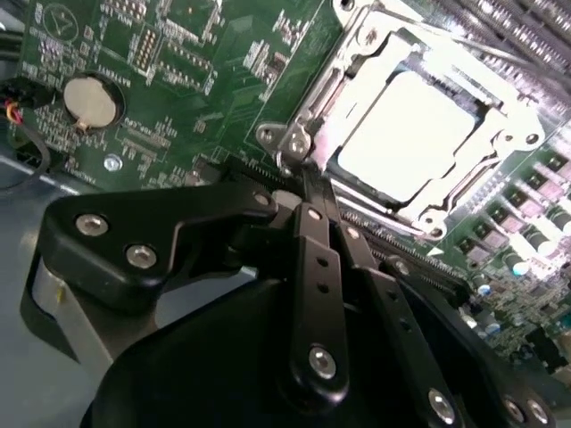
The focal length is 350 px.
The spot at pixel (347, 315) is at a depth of 9.3 cm.
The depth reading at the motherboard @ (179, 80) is 13.8 cm.
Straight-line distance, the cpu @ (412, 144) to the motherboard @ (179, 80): 9.5 cm.
